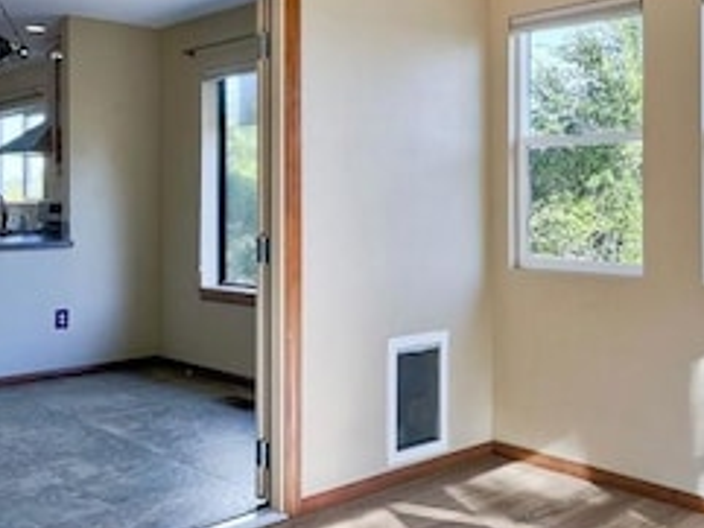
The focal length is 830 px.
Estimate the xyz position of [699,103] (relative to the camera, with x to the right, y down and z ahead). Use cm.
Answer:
(142, -66, 320)

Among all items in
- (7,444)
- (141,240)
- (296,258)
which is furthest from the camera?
(141,240)

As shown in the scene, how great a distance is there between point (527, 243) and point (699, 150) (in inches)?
40.1

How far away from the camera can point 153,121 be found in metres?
6.53

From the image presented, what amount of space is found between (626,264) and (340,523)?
163cm

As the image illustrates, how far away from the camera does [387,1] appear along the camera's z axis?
11.7 feet

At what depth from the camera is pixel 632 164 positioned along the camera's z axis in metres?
3.52

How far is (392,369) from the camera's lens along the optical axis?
3691mm

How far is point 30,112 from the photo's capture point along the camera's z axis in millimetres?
7509

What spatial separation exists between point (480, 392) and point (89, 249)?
3.41 m

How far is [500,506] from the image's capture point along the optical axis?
342 cm

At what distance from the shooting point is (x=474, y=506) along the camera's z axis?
11.3 feet

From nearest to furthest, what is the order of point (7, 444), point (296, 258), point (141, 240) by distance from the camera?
point (296, 258) < point (7, 444) < point (141, 240)

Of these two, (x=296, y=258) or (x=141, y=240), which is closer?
(x=296, y=258)

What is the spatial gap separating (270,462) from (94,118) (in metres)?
3.70

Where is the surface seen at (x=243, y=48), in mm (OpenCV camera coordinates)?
(-692, -1462, 5631)

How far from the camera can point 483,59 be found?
13.1 ft

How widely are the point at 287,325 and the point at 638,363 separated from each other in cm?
149

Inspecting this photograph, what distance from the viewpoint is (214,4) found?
5.68 m

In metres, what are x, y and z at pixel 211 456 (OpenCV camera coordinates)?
(-0.66, 0.93, 4.28)

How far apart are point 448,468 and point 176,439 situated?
1.52m
